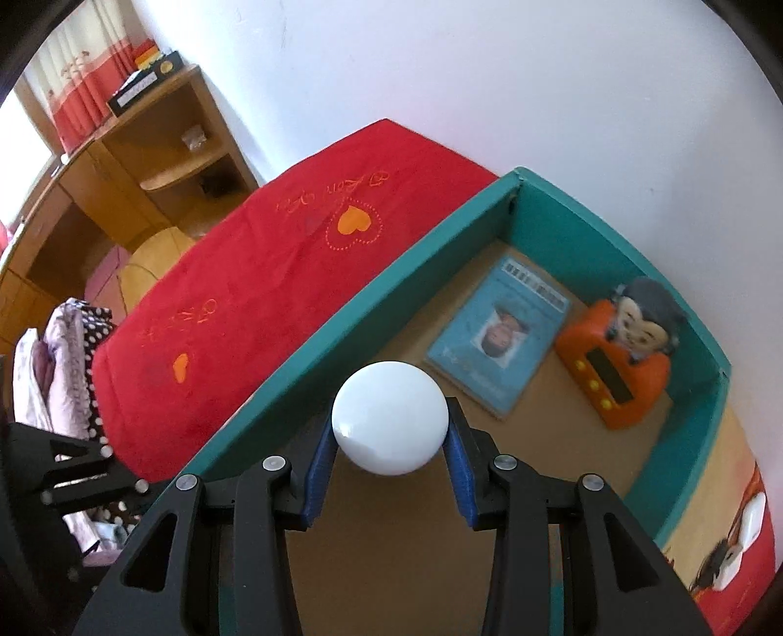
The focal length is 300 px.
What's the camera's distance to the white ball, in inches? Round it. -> 4 inches
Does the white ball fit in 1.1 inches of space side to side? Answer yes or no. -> No
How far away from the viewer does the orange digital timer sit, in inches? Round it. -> 4 inches
